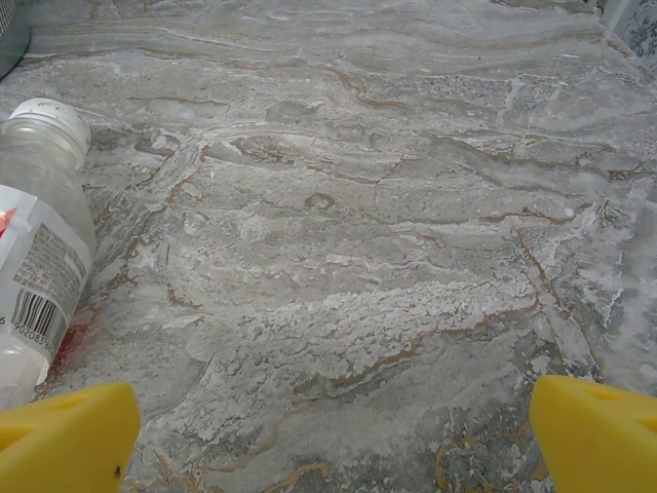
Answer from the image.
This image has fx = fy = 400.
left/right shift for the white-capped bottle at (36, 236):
left: 10 cm
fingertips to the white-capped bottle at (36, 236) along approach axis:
5 cm
